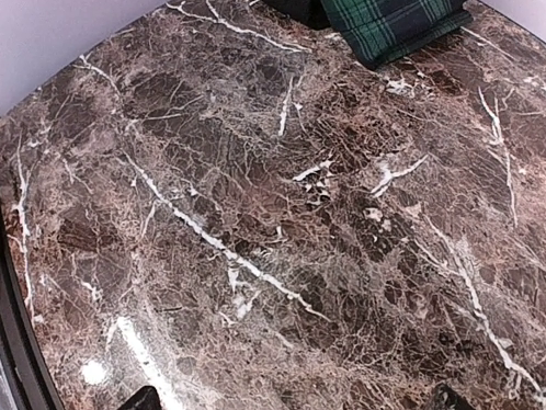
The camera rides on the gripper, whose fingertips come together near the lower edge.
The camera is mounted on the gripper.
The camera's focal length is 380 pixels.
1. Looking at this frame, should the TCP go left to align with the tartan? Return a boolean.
False
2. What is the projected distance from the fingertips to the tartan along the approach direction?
Approximately 13.2in.
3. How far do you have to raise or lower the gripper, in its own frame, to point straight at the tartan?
5.6in up.
